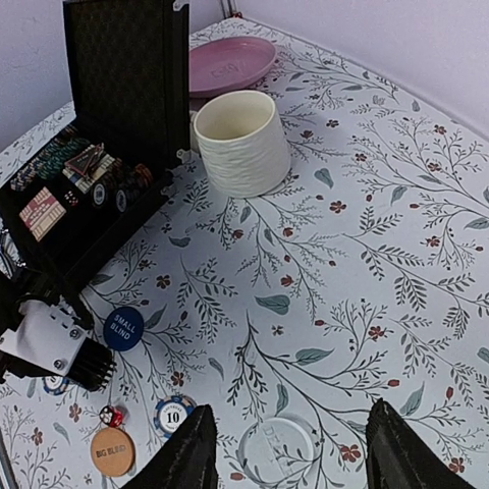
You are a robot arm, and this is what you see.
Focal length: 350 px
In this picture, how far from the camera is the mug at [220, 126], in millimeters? 379
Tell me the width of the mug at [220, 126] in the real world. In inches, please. 3.6
